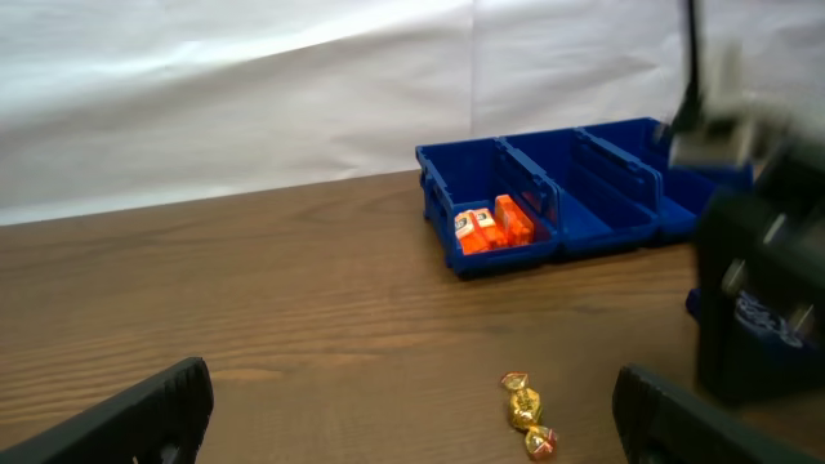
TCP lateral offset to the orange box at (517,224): right: 9.1 centimetres
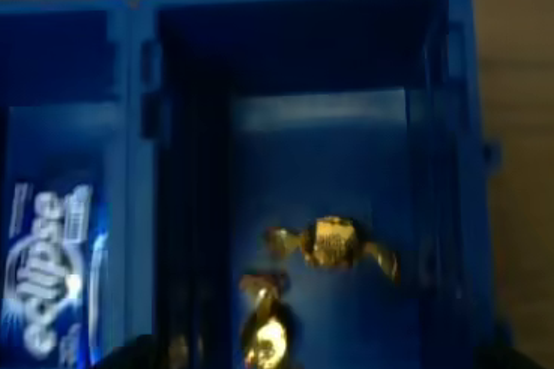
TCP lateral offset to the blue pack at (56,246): left: 10.4 centimetres
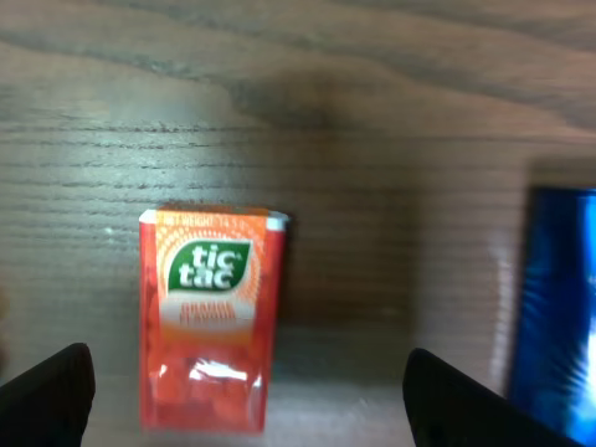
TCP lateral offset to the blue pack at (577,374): right: 8.4 centimetres
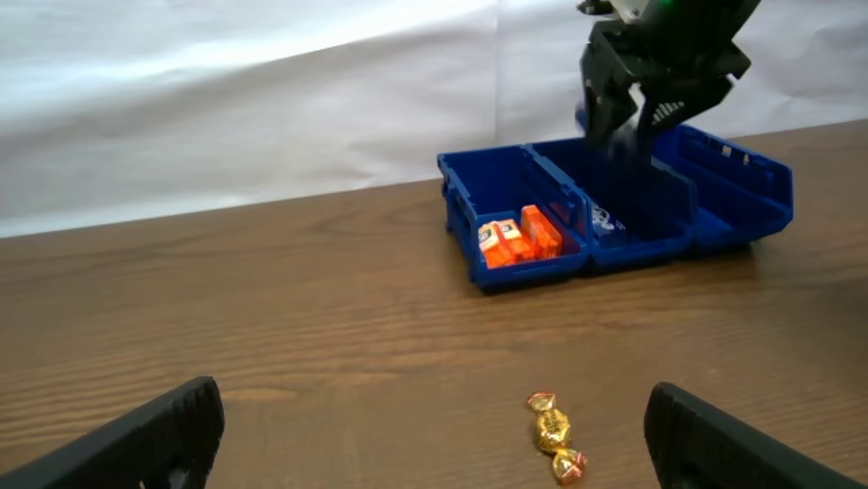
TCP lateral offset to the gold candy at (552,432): right: 6.9 centimetres
